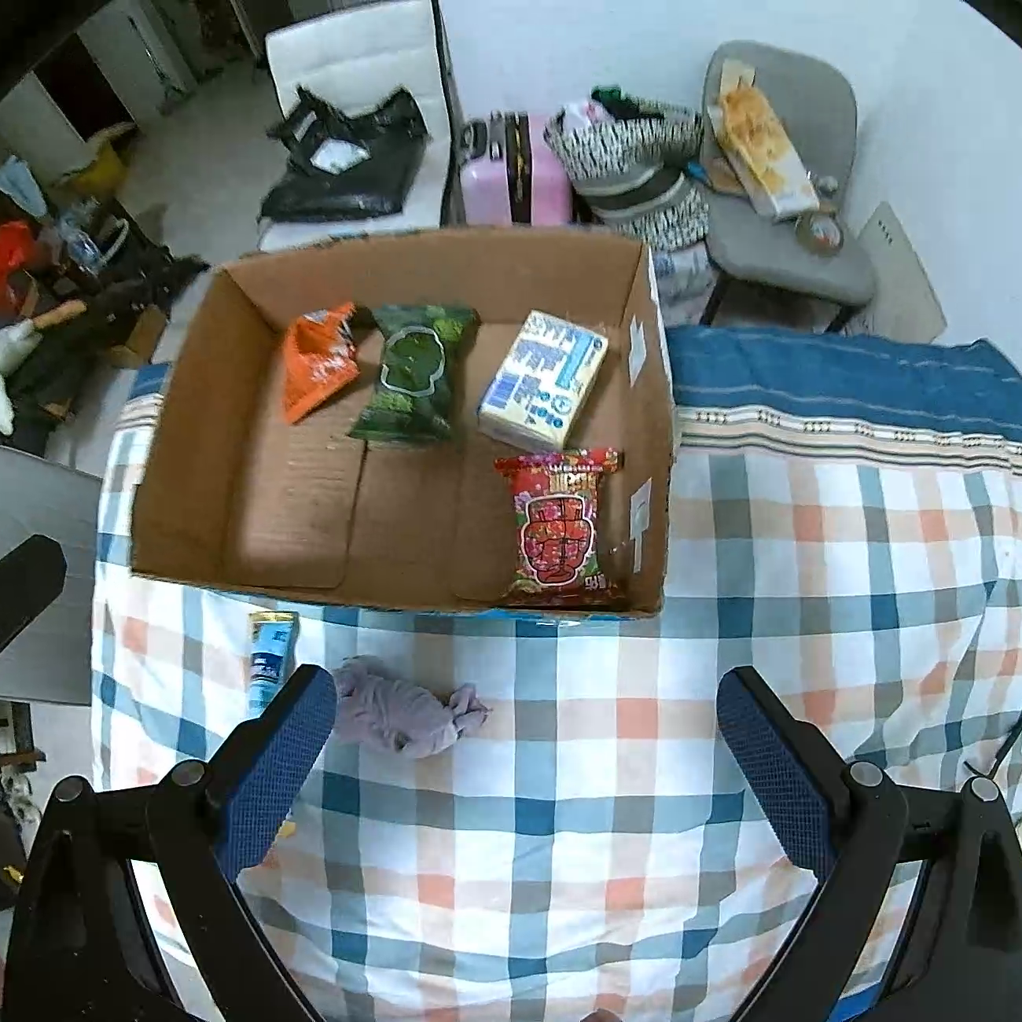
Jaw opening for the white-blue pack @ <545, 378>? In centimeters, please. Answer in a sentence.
A gripper closing on the white-blue pack @ <545, 378> needs an opening of about 6.2 cm.

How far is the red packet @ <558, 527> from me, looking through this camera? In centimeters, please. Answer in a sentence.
From where the picture was taken, the red packet @ <558, 527> is about 30.9 cm away.

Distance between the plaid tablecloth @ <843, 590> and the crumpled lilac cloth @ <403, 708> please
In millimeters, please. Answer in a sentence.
Measured point to point, the plaid tablecloth @ <843, 590> and the crumpled lilac cloth @ <403, 708> are 336 mm apart.

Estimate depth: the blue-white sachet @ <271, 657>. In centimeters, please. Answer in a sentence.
Relative to the camera, the blue-white sachet @ <271, 657> sits at a depth of 31.6 cm.

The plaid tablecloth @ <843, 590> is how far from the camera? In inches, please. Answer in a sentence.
Along the camera's viewing axis, the plaid tablecloth @ <843, 590> is 12.6 in out.

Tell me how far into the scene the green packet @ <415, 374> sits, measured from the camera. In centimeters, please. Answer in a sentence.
Measured from the camera, the green packet @ <415, 374> is 32.8 cm away.

